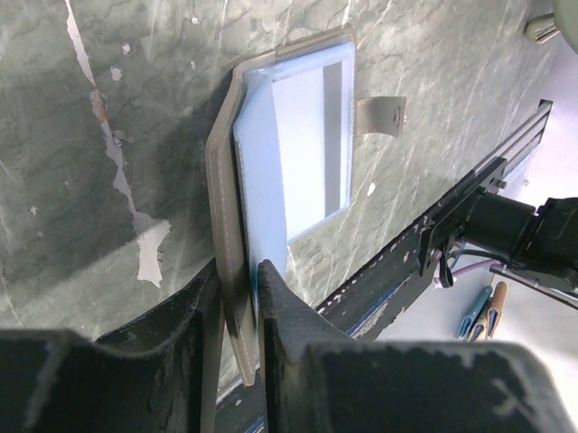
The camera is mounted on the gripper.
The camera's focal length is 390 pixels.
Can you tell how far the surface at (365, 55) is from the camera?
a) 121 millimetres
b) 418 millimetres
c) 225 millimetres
c

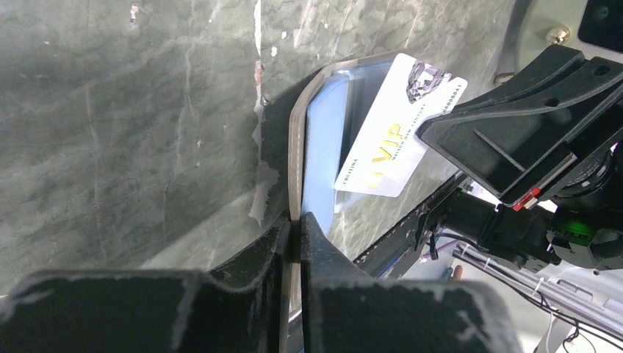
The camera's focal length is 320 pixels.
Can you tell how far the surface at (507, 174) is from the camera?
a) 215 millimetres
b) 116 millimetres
a

